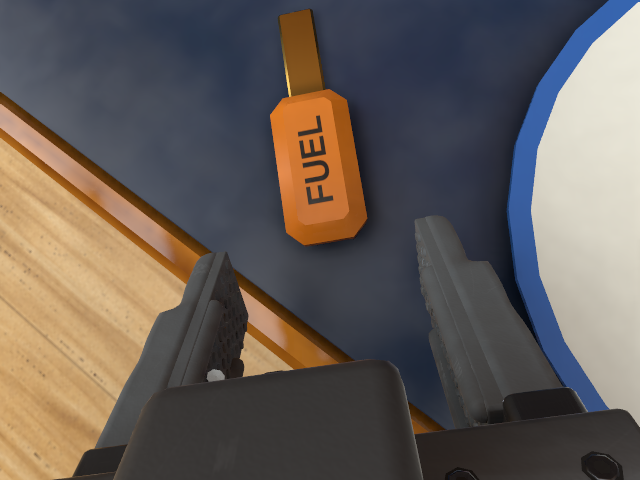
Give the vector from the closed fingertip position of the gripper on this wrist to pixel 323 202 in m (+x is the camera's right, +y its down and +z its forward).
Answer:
(-0.001, -0.026, 0.041)

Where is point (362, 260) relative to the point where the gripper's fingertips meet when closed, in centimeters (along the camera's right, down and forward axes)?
(1.7, -0.1, 5.3)

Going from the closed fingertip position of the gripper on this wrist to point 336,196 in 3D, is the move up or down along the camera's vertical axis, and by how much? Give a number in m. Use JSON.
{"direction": "up", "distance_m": 0.029}

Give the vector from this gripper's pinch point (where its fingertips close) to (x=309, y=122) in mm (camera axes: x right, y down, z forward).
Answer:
(-7, -62, 48)

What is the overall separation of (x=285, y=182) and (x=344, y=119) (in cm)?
3.9

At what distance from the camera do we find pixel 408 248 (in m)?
0.209

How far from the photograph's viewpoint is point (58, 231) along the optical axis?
4.061 feet

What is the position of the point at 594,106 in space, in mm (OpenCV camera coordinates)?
(115, -56, 197)

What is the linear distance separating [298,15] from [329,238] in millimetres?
116

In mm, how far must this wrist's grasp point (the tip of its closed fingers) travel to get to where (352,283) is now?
54

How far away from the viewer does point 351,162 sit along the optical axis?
0.205 m

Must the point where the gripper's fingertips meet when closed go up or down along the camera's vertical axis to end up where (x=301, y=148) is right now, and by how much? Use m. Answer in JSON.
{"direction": "up", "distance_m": 0.050}

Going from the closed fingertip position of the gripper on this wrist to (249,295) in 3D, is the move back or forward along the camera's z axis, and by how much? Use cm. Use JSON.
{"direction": "forward", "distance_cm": 5.6}

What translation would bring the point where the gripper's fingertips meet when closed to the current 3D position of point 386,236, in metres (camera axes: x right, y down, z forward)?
(0.028, -0.012, 0.053)

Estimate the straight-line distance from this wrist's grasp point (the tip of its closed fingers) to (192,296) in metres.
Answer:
0.046

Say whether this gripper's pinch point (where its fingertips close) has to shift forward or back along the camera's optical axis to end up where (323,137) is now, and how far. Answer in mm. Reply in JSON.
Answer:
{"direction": "forward", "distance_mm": 46}

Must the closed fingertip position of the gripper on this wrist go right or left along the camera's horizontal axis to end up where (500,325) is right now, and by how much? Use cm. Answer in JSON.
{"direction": "right", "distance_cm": 3.6}

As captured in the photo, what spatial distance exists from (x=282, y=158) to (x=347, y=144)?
0.029 meters

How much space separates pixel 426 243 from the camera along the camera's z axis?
0.439 feet

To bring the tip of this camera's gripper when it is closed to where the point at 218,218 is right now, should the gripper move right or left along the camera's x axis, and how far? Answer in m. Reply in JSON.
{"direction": "left", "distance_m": 0.050}
